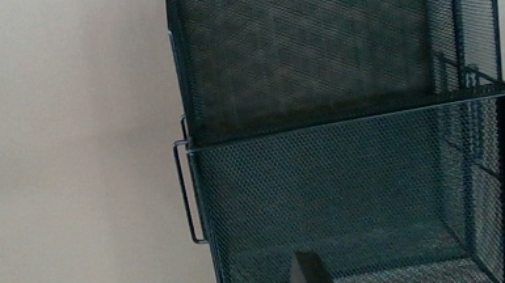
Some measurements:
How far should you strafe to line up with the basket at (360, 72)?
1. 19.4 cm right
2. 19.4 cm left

1

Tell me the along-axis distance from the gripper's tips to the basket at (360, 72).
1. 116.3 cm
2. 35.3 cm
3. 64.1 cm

2

